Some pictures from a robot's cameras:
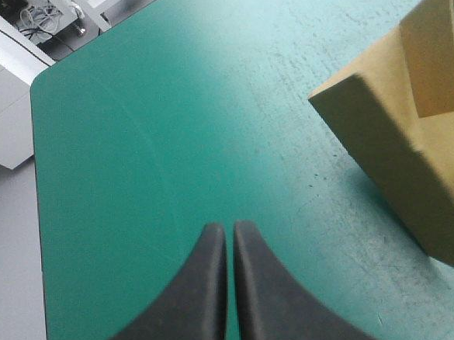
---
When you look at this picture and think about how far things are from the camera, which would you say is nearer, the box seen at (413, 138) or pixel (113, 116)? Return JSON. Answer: {"answer": "box seen at (413, 138)"}
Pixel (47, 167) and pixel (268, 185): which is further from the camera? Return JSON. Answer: {"answer": "pixel (47, 167)"}
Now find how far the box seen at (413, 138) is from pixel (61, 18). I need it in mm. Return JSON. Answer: {"answer_mm": 2162}
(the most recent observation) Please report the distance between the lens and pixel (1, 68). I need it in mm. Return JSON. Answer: {"answer_mm": 1454}
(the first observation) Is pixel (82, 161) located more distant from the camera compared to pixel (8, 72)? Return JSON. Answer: {"answer": false}
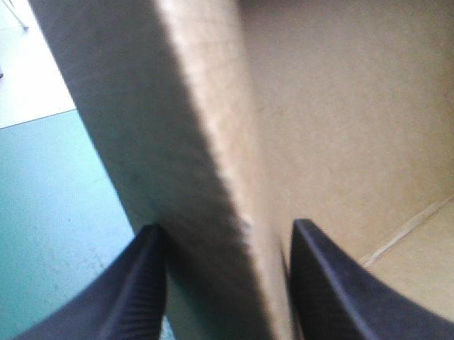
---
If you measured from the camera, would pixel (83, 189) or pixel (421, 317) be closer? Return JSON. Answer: {"answer": "pixel (421, 317)"}
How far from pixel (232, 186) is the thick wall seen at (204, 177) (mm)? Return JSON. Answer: {"answer_mm": 7}
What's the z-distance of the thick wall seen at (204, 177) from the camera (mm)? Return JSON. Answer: {"answer_mm": 87}
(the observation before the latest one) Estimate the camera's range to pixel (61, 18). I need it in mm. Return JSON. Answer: {"answer_mm": 2007}
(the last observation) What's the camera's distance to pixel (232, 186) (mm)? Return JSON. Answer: {"answer_mm": 85}
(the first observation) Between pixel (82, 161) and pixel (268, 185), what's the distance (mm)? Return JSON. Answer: {"answer_mm": 288}
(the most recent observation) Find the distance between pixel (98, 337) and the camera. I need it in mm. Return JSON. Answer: {"answer_mm": 64}
